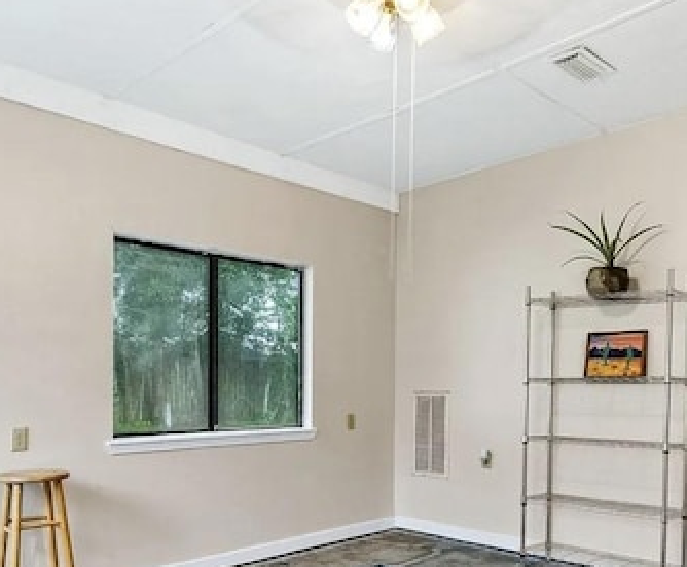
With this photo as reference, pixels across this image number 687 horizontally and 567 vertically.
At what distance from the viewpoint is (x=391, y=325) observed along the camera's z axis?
19.0ft

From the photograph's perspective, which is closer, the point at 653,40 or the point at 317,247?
the point at 653,40

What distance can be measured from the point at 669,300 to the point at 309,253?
7.42ft

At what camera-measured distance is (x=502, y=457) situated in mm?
5118

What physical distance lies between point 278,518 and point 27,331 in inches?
87.7

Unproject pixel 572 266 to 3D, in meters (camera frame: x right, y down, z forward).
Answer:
(1.49, -0.08, 5.01)

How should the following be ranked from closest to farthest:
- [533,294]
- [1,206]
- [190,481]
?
[1,206], [190,481], [533,294]

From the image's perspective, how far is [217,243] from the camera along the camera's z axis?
443 cm

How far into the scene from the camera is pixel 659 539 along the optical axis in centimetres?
445

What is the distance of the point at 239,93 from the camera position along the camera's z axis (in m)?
3.96

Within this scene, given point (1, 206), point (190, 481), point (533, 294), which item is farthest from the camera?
point (533, 294)

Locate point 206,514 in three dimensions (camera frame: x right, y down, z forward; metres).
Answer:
(-0.86, 1.46, 4.11)

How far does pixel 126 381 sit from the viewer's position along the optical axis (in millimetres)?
3880

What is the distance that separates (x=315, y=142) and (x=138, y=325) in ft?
5.65

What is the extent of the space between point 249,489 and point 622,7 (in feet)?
10.7

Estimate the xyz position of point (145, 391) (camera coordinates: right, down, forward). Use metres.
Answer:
(-1.20, 0.65, 3.98)

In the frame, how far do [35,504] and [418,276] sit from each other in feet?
11.6

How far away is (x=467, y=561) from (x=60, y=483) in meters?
2.82

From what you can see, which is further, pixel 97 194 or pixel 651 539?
pixel 651 539

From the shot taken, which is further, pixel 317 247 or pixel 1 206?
pixel 317 247

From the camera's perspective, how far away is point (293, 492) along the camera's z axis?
4.74 meters

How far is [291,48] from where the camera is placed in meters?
3.52

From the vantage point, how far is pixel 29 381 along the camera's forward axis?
332cm
